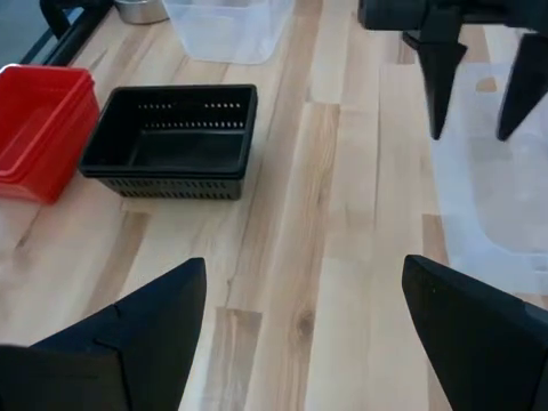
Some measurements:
Input: ok so the spot at pixel (174,255) and the spot at pixel (11,147), which one is further away from the camera in this shot
Output: The spot at pixel (11,147)
Input: What's the depth of the spot at pixel (359,74) in this frame in m?
Output: 0.472 meters
Input: Estimate the camera's range to the spot at pixel (513,190). Use m.
Output: 0.355 meters
Input: I'd like the distance from the camera to the spot at pixel (496,263). Use m.
Output: 0.317 meters
Input: Camera distance of the spot at pixel (133,103) in m?
Output: 0.402 meters
Input: How far is the spot at pixel (169,188) from me, looking through this camera in m?
Output: 0.358 meters
